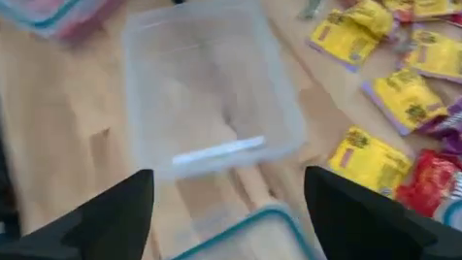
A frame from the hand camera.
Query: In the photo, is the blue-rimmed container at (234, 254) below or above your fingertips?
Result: The blue-rimmed container at (234, 254) appears below the fingertips in the photo.
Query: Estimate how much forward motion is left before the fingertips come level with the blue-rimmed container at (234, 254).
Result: About 6.4 inches, forward only.
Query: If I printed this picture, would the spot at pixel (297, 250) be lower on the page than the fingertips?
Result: Yes.
